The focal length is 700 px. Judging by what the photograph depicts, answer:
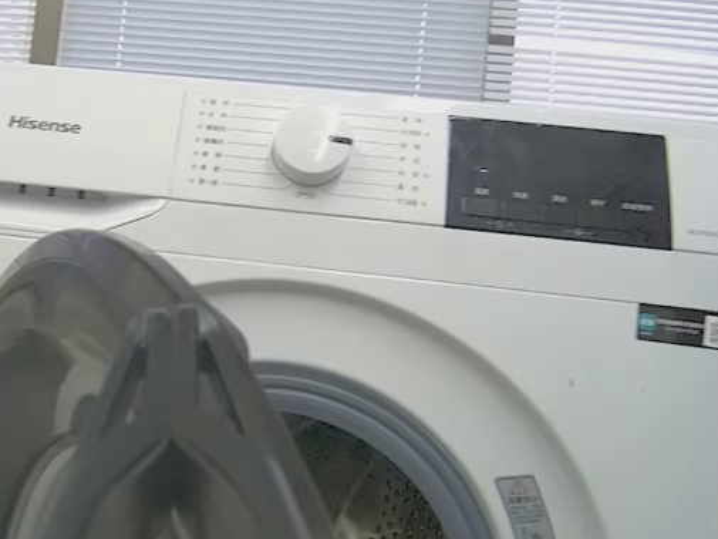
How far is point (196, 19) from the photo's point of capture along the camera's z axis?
1.310m

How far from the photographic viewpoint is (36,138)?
1.529 feet

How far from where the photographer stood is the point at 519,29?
1.370m

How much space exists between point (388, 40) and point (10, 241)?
102.6cm

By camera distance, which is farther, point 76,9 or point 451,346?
point 76,9

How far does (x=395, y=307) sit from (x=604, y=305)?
0.134 metres

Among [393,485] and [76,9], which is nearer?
[393,485]

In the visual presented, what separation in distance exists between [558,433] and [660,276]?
0.121 m

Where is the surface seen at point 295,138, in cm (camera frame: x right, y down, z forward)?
(-4.4, -8.9, 48.1)

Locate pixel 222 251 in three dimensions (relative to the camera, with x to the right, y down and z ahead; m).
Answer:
(-0.094, -0.012, 0.477)

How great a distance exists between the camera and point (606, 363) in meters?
0.505

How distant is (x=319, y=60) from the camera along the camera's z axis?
1.339m

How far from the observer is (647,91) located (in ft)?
4.577

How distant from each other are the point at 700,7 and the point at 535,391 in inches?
45.87

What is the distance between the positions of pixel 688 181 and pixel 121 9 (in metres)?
1.118

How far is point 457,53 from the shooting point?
136.6cm

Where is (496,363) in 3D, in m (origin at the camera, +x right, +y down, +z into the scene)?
(0.085, 0.060, 0.499)

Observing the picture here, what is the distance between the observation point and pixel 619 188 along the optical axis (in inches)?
20.42

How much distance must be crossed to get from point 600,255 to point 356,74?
912mm

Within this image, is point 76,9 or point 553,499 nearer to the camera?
point 553,499

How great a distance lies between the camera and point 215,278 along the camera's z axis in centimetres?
47.2
